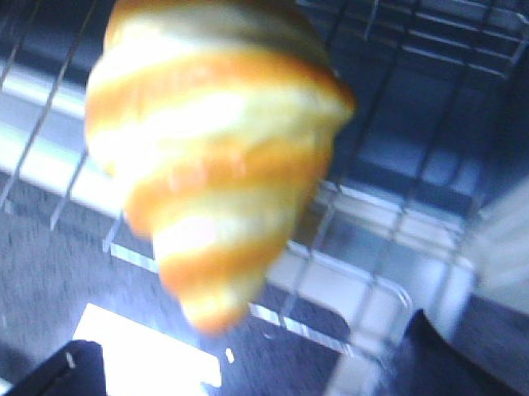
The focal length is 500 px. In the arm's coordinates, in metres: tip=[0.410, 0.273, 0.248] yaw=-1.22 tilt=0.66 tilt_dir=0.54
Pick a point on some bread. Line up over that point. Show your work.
Bread: at (218, 108)
Where the gripper would land: (291, 377)
Gap right in the picture ≈ -0.007 m
Gap up in the picture ≈ 0.069 m
Picture right, in the arm's axes = (cos(yaw), sin(yaw)) = (cos(-1.22), sin(-1.22)) = (0.344, -0.939)
Picture up, in the arm's axes = (-sin(yaw), cos(yaw)) = (0.939, 0.344)
Move = gap right · picture right + gap up · picture up = -0.007 · (0.344, -0.939) + 0.069 · (0.939, 0.344) = (0.062, 0.030) m
New position = tip + move = (0.410, 0.273) + (0.062, 0.030) = (0.472, 0.303) m
Length of the move = √(0.062² + 0.030²) = 0.069 m
Already lined up (within 0.02 m)? 0.069 ≥ 0.02, so no
